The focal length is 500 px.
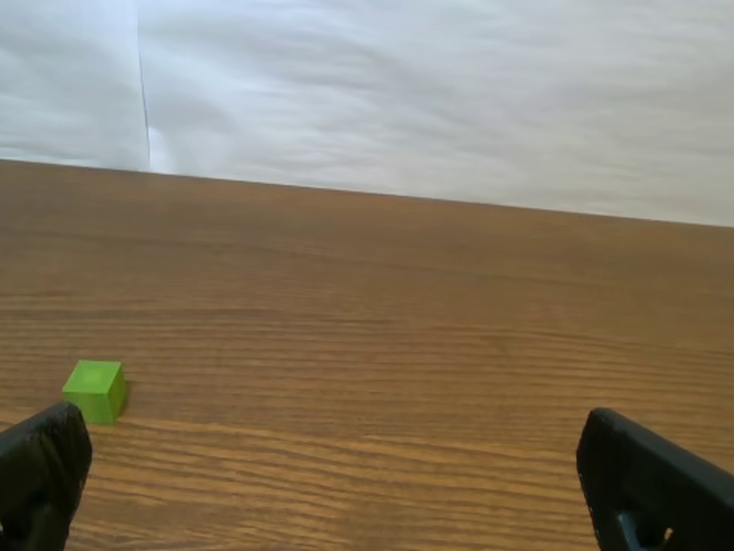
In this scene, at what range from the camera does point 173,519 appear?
248 mm

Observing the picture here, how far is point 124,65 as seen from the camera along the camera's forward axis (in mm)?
547

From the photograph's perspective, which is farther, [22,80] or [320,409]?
[22,80]

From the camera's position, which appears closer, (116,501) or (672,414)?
(116,501)

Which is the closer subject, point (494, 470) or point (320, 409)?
point (494, 470)

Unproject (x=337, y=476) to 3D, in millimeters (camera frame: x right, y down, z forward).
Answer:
(-17, 116, 285)

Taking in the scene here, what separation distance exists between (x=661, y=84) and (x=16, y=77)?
2.421 feet

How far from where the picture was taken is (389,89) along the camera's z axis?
1.893 feet

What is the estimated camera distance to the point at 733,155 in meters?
0.64

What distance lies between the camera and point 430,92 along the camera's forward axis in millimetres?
582

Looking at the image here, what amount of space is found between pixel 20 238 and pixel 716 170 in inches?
31.32

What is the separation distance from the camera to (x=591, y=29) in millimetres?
553

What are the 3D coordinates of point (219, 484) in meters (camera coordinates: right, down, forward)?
(-0.082, 0.116, 0.270)

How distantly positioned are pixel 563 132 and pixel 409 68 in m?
0.20

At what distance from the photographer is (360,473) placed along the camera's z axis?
28.9 cm

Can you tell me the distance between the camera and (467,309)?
1.484ft

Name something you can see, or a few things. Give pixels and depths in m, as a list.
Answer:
- white sheet (456, 107): 0.593 m

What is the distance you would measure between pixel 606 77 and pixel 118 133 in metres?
0.57
